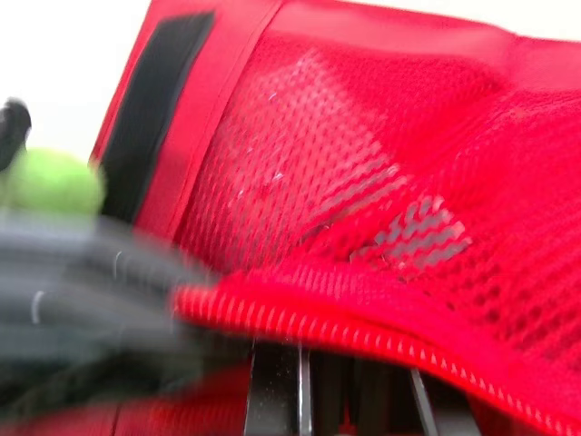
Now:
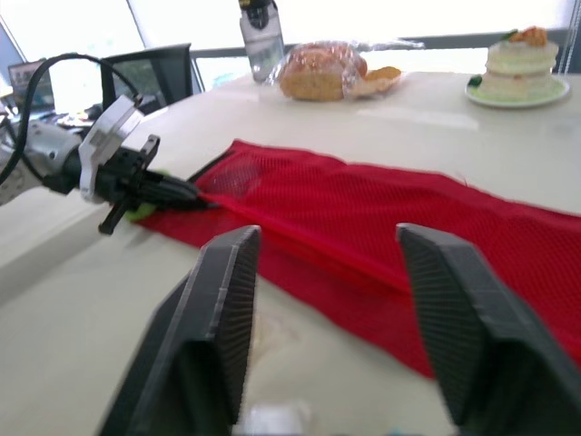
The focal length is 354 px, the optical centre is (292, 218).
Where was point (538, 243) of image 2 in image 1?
out of view
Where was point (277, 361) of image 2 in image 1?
out of view
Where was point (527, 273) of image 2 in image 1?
out of view
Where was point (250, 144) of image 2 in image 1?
out of view
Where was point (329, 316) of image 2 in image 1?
out of view
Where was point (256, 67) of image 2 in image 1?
out of view
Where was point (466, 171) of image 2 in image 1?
out of view
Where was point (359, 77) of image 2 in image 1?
out of view
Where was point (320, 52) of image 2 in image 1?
out of view
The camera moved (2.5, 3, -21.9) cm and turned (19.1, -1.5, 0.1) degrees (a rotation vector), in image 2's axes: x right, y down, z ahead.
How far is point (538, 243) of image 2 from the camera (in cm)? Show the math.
Match in image 1: out of view, so can't triangulate
Depth: about 24.2 cm
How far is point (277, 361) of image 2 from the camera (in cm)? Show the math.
Match in image 1: out of view, so can't triangulate
Depth: about 22.1 cm
